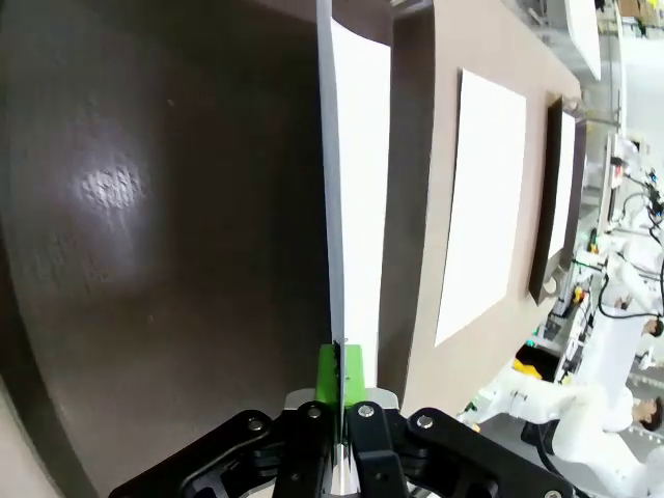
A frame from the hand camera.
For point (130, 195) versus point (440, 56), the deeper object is point (440, 56).
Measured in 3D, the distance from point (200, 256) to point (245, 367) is 82 millimeters.
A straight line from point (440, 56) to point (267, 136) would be 198 millimeters long.
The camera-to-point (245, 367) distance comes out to 227 millimeters.
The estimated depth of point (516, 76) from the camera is 418 millimeters.
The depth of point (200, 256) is 188 millimeters.
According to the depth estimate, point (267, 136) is 197 millimeters from the camera.
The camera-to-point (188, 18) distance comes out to 146 millimeters.
